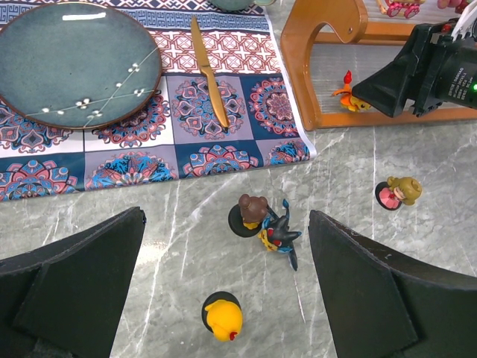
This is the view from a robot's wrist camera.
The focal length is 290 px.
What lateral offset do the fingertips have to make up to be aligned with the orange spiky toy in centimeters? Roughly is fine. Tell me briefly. Something like 17 cm right.
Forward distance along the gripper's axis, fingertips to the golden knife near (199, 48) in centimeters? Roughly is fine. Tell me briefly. 38 cm ahead.
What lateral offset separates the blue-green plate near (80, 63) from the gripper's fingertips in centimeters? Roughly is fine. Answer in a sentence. That's 22 cm left.
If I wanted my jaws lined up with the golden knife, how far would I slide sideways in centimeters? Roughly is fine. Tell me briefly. About 6 cm left.
